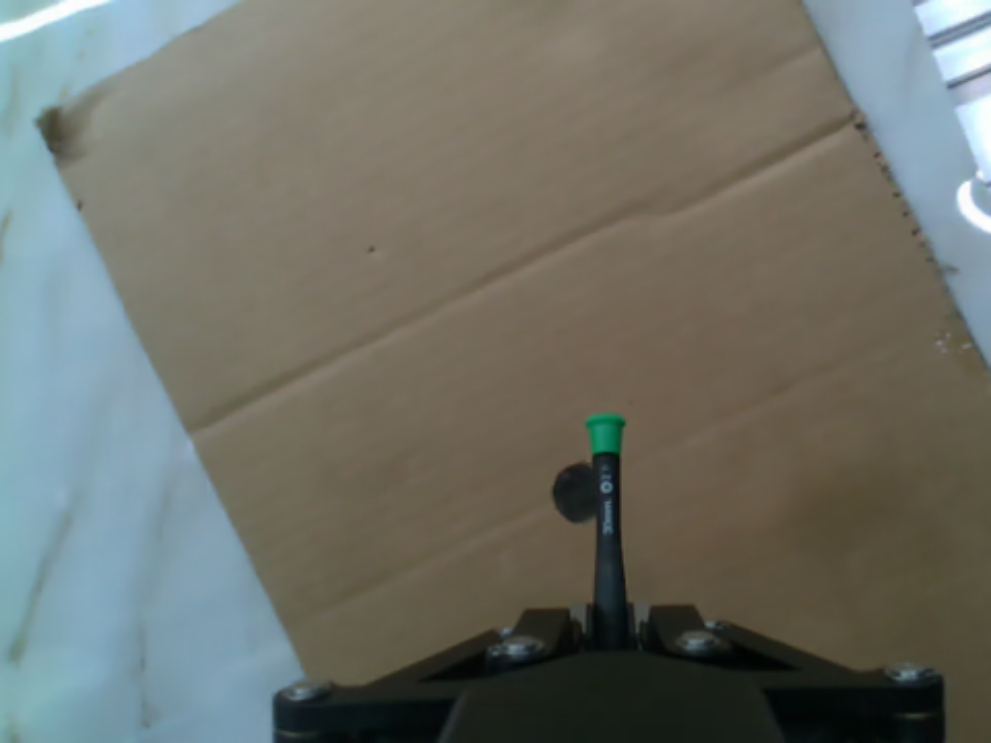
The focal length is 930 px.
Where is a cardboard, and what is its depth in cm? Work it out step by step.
Pixel: (480, 219)
Endpoints: (270, 589), (929, 260)
Apparent size = sqrt((929 - 270)^2 + (589 - 260)^2) = 737 px
Real size ≈ 28.7 cm
Depth = focal length * real size / apparent size = 930 * 28.7 / 737 = 36.2 cm
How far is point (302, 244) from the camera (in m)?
0.367
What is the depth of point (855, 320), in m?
0.345
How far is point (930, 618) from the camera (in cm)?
34.6
